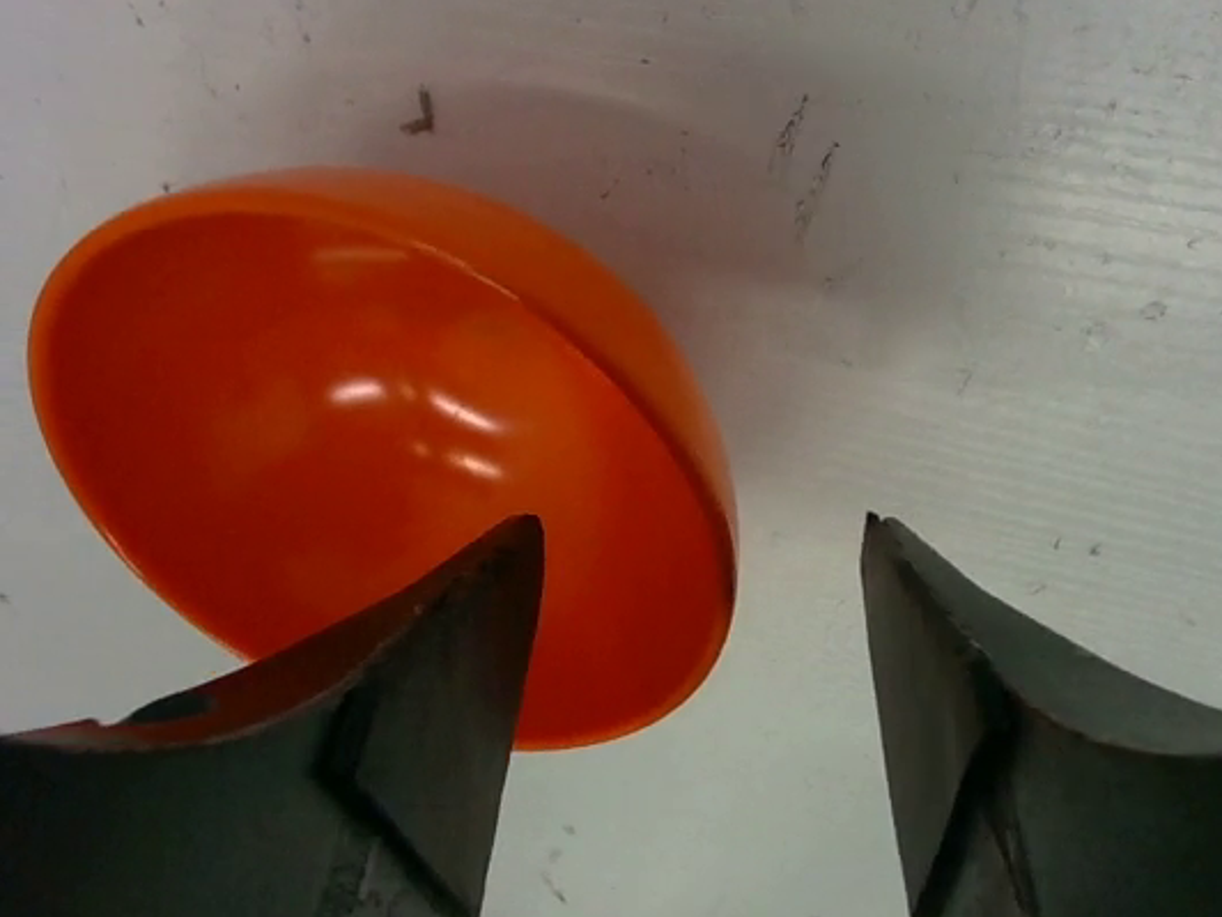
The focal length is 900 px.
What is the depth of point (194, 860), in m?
0.055
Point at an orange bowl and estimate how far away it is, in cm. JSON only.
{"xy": [308, 378], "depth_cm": 16.6}
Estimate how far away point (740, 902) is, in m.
0.323
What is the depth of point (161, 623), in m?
0.276
